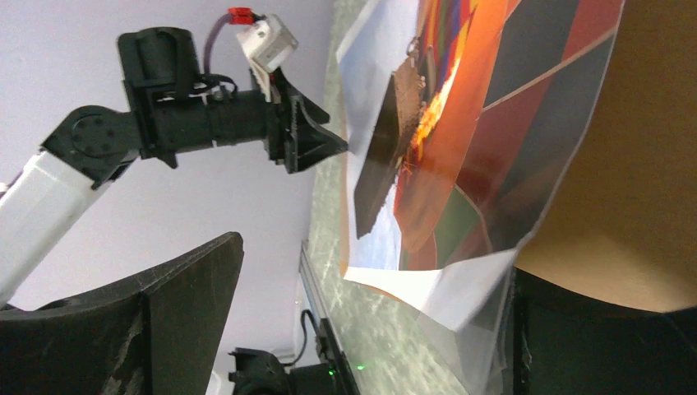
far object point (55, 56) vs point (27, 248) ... Point (55, 56)
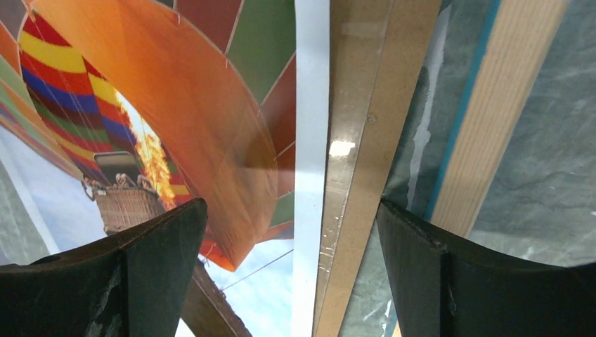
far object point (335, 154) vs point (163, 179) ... Point (163, 179)
